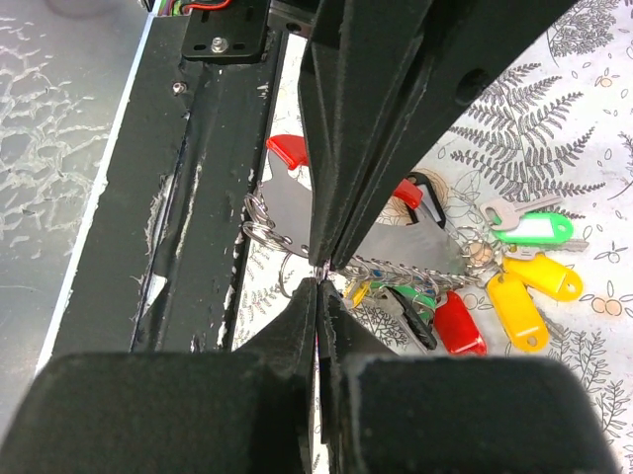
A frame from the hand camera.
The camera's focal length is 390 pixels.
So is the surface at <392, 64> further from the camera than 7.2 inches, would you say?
no
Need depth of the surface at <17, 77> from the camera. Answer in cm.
34.7
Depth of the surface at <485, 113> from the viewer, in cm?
27.7
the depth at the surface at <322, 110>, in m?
0.132
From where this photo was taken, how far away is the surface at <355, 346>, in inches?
3.3
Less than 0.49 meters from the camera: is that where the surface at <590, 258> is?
yes
